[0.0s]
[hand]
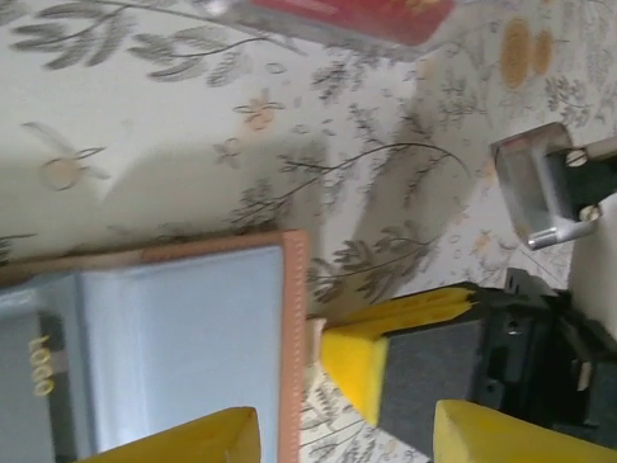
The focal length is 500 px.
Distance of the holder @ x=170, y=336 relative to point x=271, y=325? 38 mm.
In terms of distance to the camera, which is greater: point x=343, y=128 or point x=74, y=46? Point x=343, y=128.
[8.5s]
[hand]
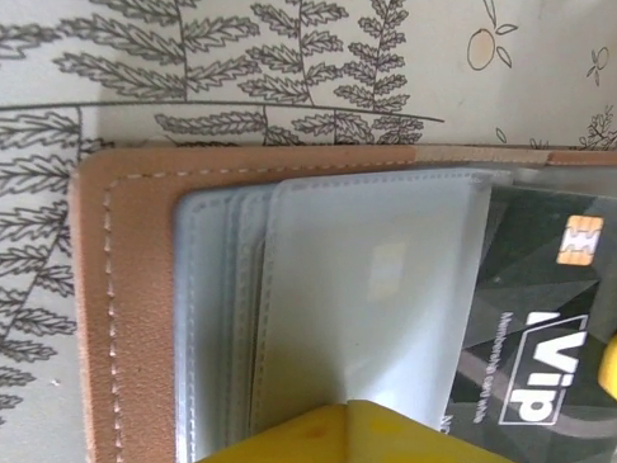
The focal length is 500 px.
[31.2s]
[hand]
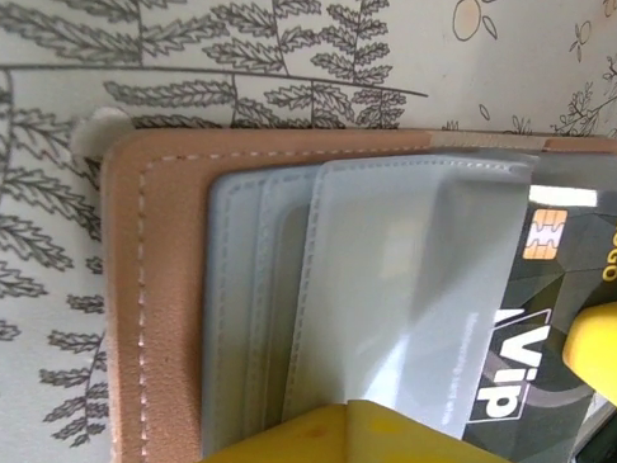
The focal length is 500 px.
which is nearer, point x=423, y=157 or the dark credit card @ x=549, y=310 Point x=423, y=157.
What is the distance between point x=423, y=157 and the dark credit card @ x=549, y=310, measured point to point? 52 mm.
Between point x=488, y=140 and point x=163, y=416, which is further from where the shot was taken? Point x=488, y=140.
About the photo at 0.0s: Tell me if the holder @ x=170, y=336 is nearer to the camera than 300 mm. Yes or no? Yes.
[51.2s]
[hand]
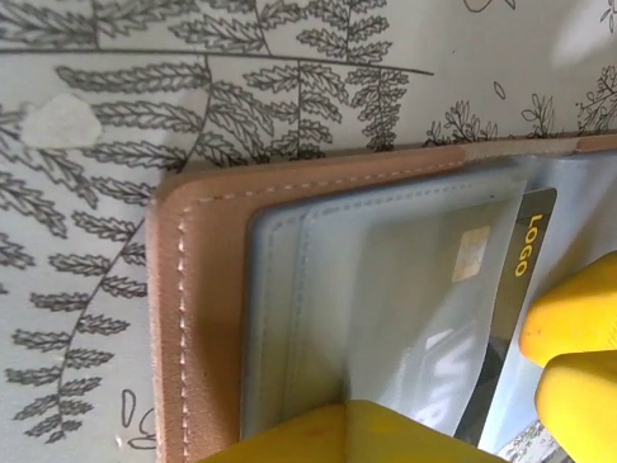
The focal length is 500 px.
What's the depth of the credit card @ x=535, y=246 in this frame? 116 mm.
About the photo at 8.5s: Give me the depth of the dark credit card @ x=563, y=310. 105 mm.
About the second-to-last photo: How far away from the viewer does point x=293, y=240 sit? 74 mm.
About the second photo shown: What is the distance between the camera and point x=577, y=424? 115 mm.
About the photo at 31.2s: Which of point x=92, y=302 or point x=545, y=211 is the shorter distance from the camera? Point x=92, y=302.
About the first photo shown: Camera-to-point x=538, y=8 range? 295 mm.
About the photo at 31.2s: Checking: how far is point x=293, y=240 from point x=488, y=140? 60 mm.
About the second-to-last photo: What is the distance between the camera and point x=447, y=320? 102 mm.
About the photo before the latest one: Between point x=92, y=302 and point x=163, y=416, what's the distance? 21 mm.
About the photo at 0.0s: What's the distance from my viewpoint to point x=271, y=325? 168 mm.
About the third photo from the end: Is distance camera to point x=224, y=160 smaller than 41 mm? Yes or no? No.
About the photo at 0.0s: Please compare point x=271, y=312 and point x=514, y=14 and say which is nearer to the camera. Point x=271, y=312.
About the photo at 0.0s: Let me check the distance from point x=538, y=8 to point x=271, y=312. 257 mm.
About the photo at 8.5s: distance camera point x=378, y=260 87 mm.
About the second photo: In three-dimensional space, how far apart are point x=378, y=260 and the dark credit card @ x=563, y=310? 49 mm.
